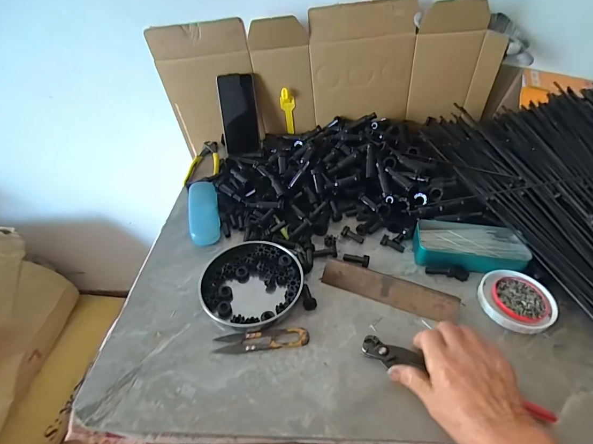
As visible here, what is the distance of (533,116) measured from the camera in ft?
1.949

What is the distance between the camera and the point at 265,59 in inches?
27.21

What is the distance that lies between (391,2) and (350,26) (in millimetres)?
80

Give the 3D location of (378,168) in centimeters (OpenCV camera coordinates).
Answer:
(15.0, -9.8, 59.4)

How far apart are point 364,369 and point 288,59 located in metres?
0.602

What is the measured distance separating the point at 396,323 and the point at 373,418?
11.9 centimetres

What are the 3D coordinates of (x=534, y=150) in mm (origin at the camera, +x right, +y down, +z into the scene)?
(406, -123, 550)

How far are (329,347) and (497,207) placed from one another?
35.3cm

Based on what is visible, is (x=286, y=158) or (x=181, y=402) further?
(x=286, y=158)

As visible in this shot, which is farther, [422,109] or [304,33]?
[422,109]

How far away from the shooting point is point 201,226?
0.550m

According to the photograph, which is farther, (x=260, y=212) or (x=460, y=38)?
(x=460, y=38)

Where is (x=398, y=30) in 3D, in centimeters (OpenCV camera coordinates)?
(19.6, -36.8, 62.1)

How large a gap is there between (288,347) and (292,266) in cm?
11.7

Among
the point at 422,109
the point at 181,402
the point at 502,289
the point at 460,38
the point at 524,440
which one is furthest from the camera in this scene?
the point at 422,109

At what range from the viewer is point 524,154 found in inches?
21.81

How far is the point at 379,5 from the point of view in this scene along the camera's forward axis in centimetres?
59.3

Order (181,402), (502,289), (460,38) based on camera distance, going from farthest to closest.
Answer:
(460,38), (502,289), (181,402)

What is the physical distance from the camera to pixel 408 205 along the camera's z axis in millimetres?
541

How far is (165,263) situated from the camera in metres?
0.517

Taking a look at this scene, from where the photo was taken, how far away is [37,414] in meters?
0.979

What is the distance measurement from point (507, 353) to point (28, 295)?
1.227 metres

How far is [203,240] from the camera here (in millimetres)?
534
